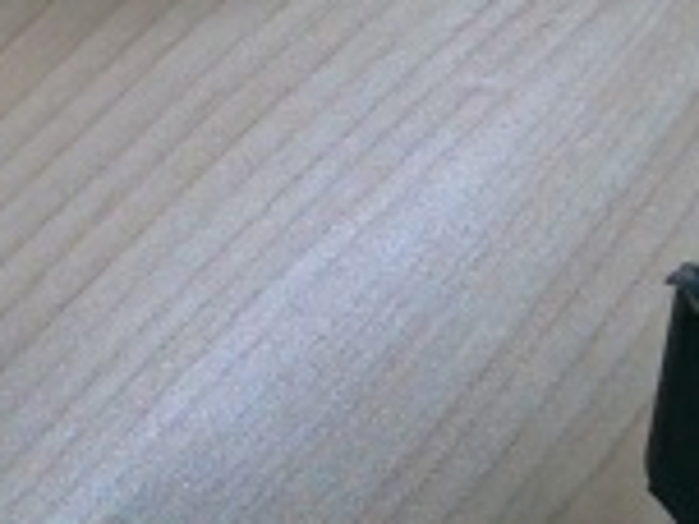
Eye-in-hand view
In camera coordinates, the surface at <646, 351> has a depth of 129 mm.
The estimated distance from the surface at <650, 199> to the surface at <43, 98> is 91 mm.
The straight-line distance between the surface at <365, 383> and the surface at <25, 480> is 45 mm.
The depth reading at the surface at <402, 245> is 138 mm.
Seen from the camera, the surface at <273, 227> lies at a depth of 140 mm.
